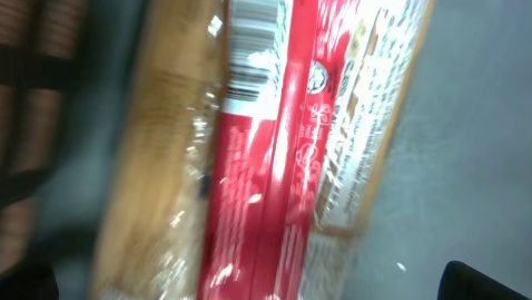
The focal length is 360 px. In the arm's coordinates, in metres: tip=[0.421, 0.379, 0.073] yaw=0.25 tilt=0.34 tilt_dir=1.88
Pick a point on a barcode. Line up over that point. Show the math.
Barcode: pixel (260, 6)
Spot straight below the gripper: (239, 272)
Offset right in the picture ~ 0.006 m
Offset up in the picture ~ 0.071 m
Picture right, in the arm's axes = (cos(yaw), sin(yaw)) = (cos(0.25), sin(0.25)) = (0.969, 0.247)
Picture up, in the arm's axes = (-sin(yaw), cos(yaw)) = (-0.247, 0.969)
Move = offset right * picture right + offset up * picture up = 0.006 * (0.969, 0.247) + 0.071 * (-0.247, 0.969) = (-0.012, 0.070) m
Goal = tip + move = (0.421, 0.379) + (-0.012, 0.070) = (0.409, 0.449) m
Distance to move = sqrt((-0.012)**2 + 0.070**2) = 0.071 m
Lined up before the move (within 0.02 m)? 0.071 >= 0.02, so no
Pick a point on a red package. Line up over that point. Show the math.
Red package: pixel (266, 174)
Spot straight below the gripper: (239, 272)
Offset right in the picture ~ 0.007 m
Offset up in the picture ~ 0.028 m
Picture right, in the arm's axes = (cos(yaw), sin(yaw)) = (cos(0.25), sin(0.25)) = (0.969, 0.247)
Picture up, in the arm's axes = (-sin(yaw), cos(yaw)) = (-0.247, 0.969)
Move = offset right * picture right + offset up * picture up = 0.007 * (0.969, 0.247) + 0.028 * (-0.247, 0.969) = (0.000, 0.029) m
Goal = tip + move = (0.421, 0.379) + (0.000, 0.029) = (0.421, 0.408) m
Distance to move = sqrt(0.000**2 + 0.029**2) = 0.029 m
Lined up before the move (within 0.02 m)? 0.029 >= 0.02, so no
